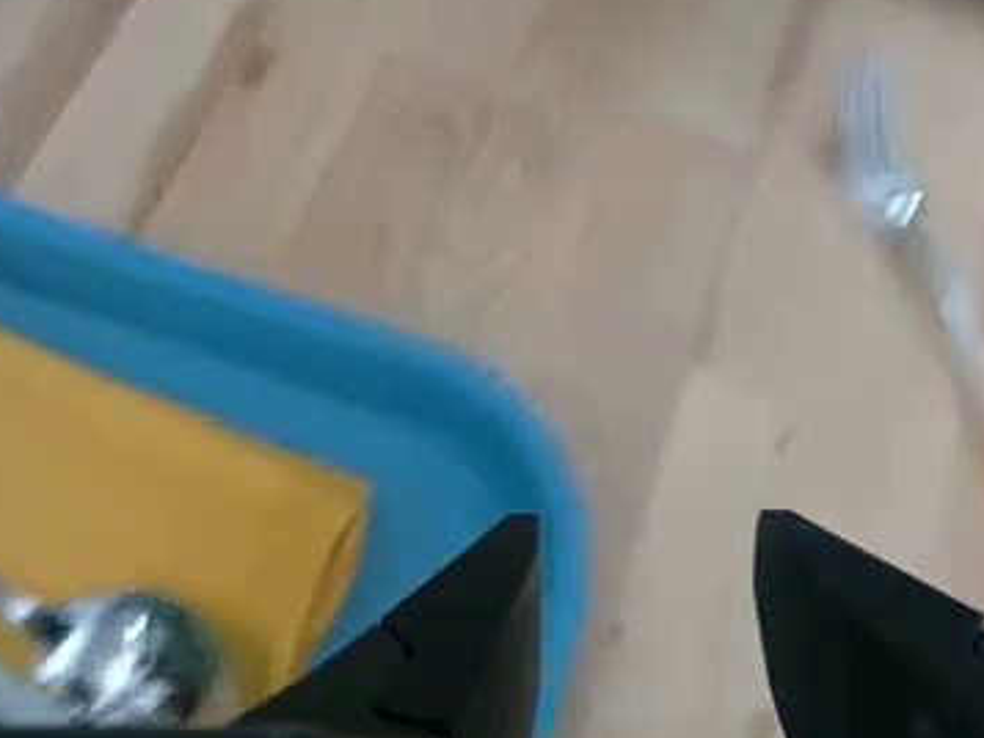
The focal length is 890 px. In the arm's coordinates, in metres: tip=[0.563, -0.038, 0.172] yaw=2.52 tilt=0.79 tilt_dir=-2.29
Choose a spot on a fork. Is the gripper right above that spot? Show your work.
Fork: pixel (957, 326)
Spot straight below the gripper: (539, 686)
Gap right in the image ~ 0.145 m
Gap up in the image ~ 0.122 m
Image right, in the arm's axes = (cos(yaw), sin(yaw)) = (cos(2.52), sin(2.52)) = (-0.813, 0.582)
Image up, in the arm's axes = (-sin(yaw), cos(yaw)) = (-0.582, -0.813)
Move = gap right * image right + gap up * image up = 0.145 * (-0.813, 0.582) + 0.122 * (-0.582, -0.813) = (-0.189, -0.015) m
Goal = tip + move = (0.563, -0.038) + (-0.189, -0.015) = (0.374, -0.053) m
Distance to move = sqrt((-0.189)**2 + (-0.015)**2) = 0.190 m
Lined up (within 0.02 m)? 0.190 >= 0.02, so no
